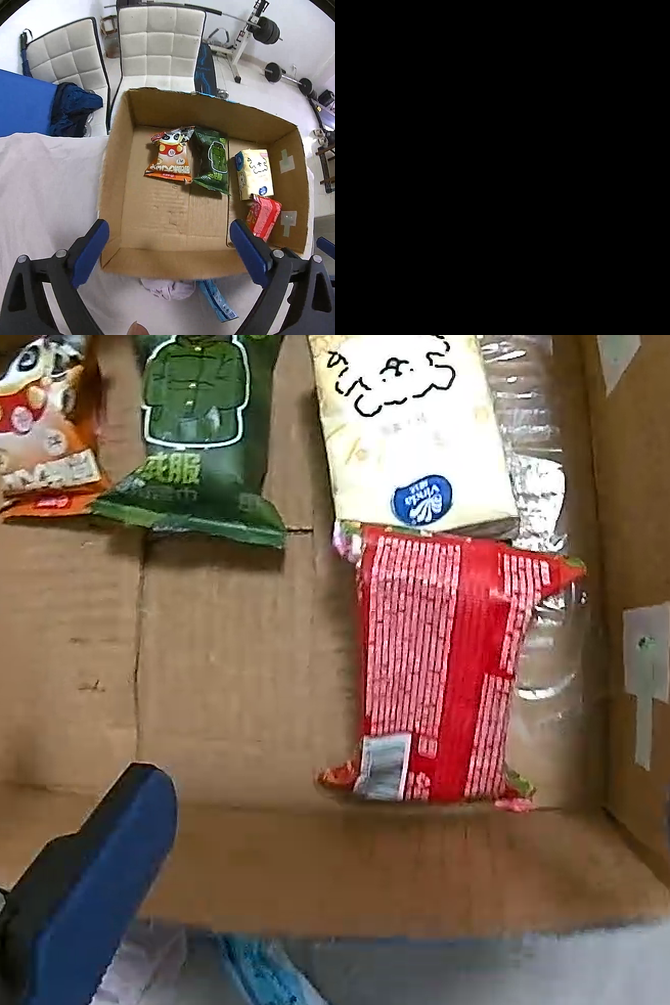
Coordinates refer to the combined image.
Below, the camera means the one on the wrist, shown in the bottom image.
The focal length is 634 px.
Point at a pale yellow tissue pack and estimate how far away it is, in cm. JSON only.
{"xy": [410, 413], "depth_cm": 19.3}
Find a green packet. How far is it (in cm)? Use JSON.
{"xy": [201, 413], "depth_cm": 20.7}
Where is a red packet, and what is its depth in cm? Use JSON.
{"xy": [446, 663], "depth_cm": 18.1}
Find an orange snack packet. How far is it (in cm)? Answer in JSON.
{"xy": [42, 423], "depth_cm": 20.8}
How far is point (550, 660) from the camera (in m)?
0.23
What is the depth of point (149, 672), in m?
0.24
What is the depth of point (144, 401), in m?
0.20
